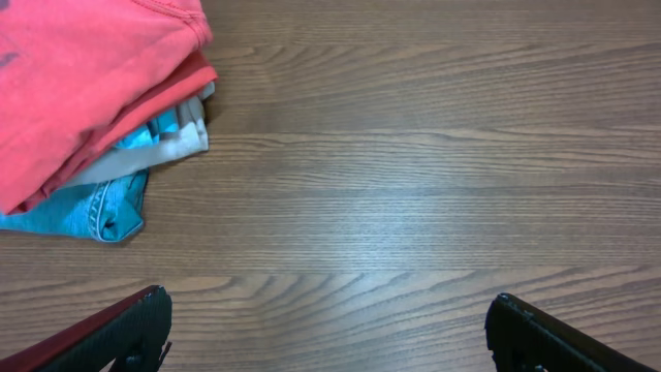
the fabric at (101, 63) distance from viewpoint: 26.1 cm.
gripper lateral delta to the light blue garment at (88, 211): 23.6 cm to the left.
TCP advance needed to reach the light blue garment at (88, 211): 20.8 cm.
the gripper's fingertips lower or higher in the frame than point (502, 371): Higher.
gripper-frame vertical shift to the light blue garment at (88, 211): 9.1 cm down.
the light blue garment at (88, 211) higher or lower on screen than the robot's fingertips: Higher.
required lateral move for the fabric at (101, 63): Left.
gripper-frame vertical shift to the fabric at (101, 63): 4.4 cm up.
